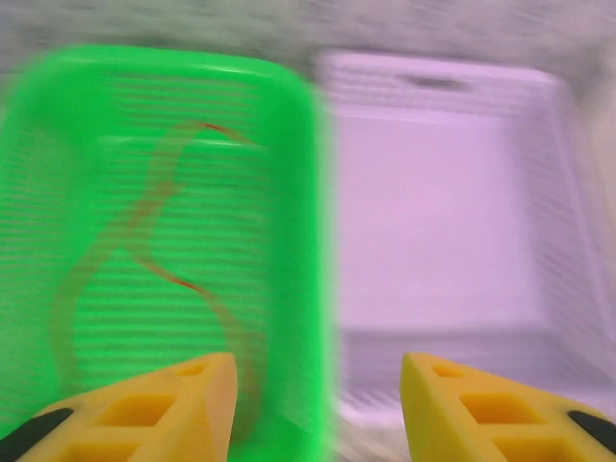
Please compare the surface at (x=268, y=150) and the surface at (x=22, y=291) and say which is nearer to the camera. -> the surface at (x=22, y=291)
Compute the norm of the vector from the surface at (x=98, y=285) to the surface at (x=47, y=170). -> 11.2 cm
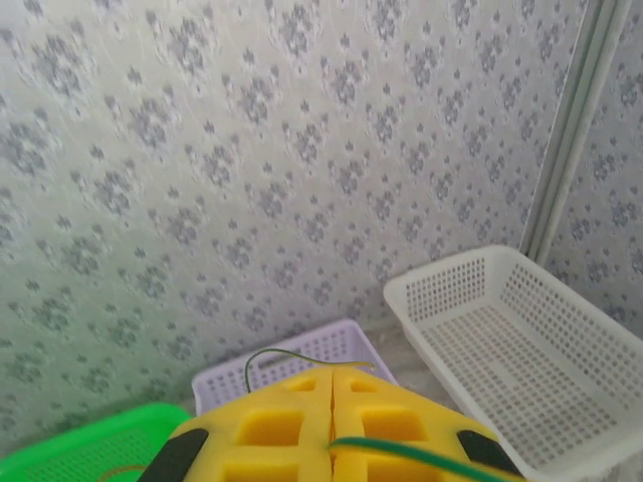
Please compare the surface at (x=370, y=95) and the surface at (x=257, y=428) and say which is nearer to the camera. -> the surface at (x=257, y=428)
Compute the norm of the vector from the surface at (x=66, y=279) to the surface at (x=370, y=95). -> 42.8 cm
